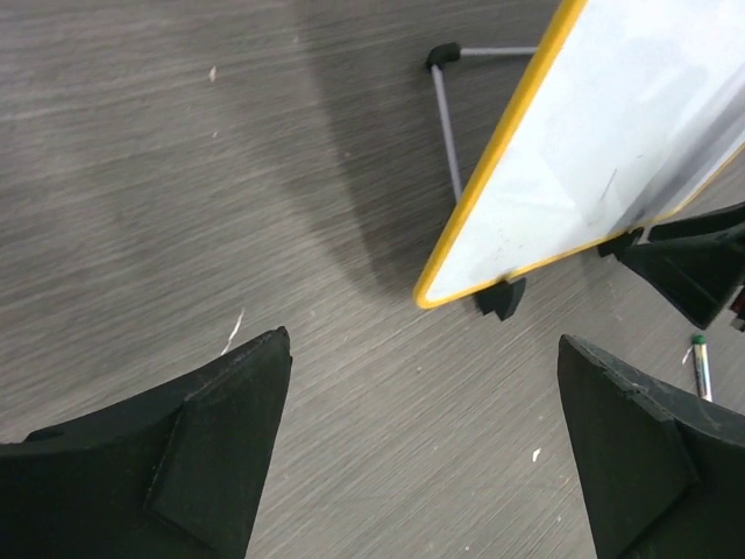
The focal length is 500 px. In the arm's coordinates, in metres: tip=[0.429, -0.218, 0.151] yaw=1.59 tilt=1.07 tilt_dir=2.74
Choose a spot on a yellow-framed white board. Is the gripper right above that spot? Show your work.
Yellow-framed white board: at (661, 78)
Going straight down, the gripper lands at: (272, 331)
Offset right in the image ≈ 0.125 m
Offset up in the image ≈ 0.113 m
Image right, in the arm's axes = (cos(yaw), sin(yaw)) = (cos(1.59), sin(1.59)) = (-0.019, 1.000)
Image up, in the arm's axes = (-sin(yaw), cos(yaw)) = (-1.000, -0.019)
Move = offset right * image right + offset up * image up = 0.125 * (-0.019, 1.000) + 0.113 * (-1.000, -0.019) = (-0.115, 0.123) m
New position = tip + move = (0.429, -0.218) + (-0.115, 0.123) = (0.314, -0.095) m
Distance to move = sqrt((-0.115)^2 + 0.123^2) = 0.168 m
Lined up (within 0.02 m)? 0.168 >= 0.02, so no
